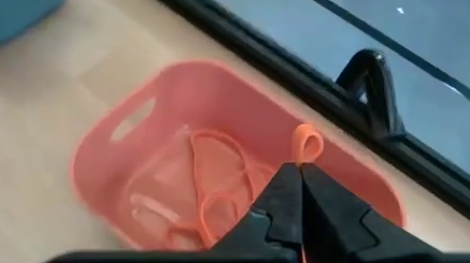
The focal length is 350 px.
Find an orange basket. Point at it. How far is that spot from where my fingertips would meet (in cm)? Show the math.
Where the fingertips would meet: pixel (296, 186), depth ≈ 10.9 cm
Orange basket: pixel (179, 159), depth ≈ 22.8 cm
Ahead = object depth - fingertip depth = 22.8 - 10.9 = 11.9 cm
Right of the fingertips ≈ -6.5 cm
Down from the fingertips ≈ 0.2 cm
Total distance = √(ahead² + right² + down²) = √(11.9² + (-6.5)² + 0.2²) = 13.6 cm
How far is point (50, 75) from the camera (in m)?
0.24
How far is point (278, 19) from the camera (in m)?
1.58
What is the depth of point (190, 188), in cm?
22.1
